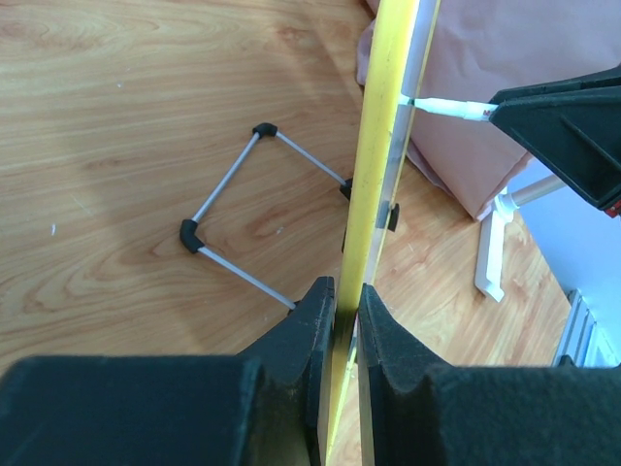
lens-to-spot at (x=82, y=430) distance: 3.2 centimeters
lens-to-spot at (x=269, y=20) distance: 47.0 centimeters
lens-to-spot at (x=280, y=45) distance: 46.6 centimeters
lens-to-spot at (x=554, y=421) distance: 3.0 centimeters
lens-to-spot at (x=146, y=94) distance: 33.2 centimeters
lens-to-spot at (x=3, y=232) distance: 24.1 centimeters
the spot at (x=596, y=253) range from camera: 73.3 centimeters
